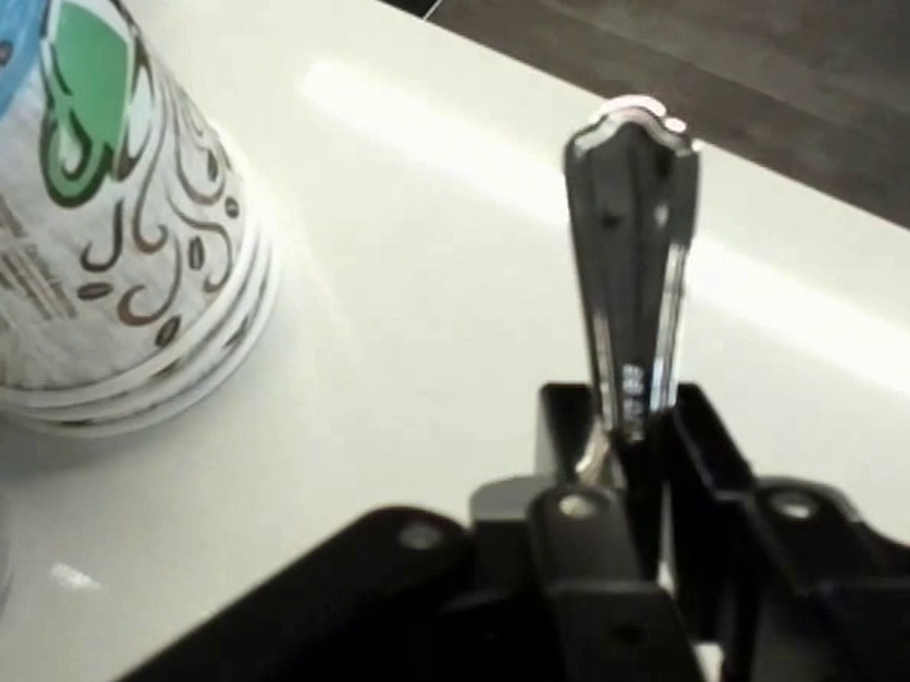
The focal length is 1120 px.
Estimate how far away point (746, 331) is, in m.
0.265
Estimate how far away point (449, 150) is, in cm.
30.1
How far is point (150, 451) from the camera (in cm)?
27.3
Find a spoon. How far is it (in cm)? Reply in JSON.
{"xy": [635, 253], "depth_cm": 16.3}
